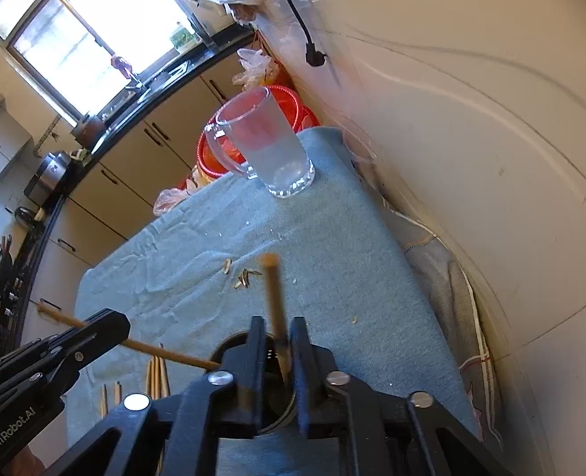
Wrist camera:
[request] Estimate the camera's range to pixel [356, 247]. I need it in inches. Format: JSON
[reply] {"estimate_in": 12.5}
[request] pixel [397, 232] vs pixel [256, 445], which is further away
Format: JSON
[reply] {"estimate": "pixel [397, 232]"}
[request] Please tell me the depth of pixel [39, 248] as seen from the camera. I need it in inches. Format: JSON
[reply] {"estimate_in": 37.0}
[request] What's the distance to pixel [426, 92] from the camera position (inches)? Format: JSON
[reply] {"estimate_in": 9.8}
